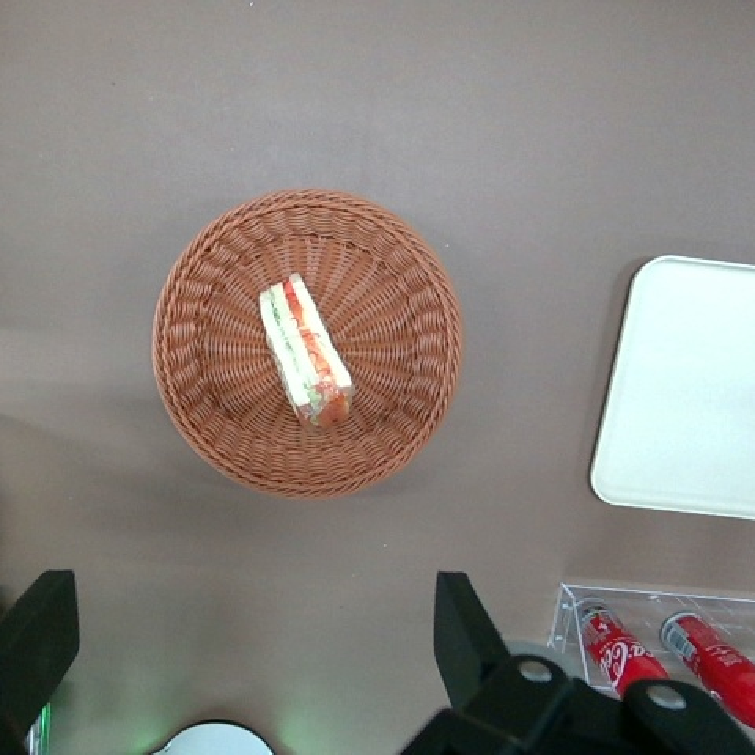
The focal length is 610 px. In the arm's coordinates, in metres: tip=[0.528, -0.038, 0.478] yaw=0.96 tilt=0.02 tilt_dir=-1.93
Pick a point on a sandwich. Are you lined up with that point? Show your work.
Sandwich: at (302, 348)
Going straight down, the gripper lands at: (297, 373)
Error right in the picture: about 0.005 m
Error up in the picture: about 0.021 m
Picture right, in the arm's axes = (cos(yaw), sin(yaw)) = (cos(0.96), sin(0.96)) = (0.574, 0.819)
Picture up, in the arm's axes = (-sin(yaw), cos(yaw)) = (-0.819, 0.574)
Move = error right * picture right + error up * picture up = 0.005 * (0.574, 0.819) + 0.021 * (-0.819, 0.574) = (-0.014, 0.016) m
Target = tip + move = (0.528, -0.038) + (-0.014, 0.016) = (0.514, -0.022) m
Distance to move = sqrt((-0.014)^2 + 0.016^2) = 0.021 m
Lined up (within 0.02 m)? 0.021 >= 0.02, so no
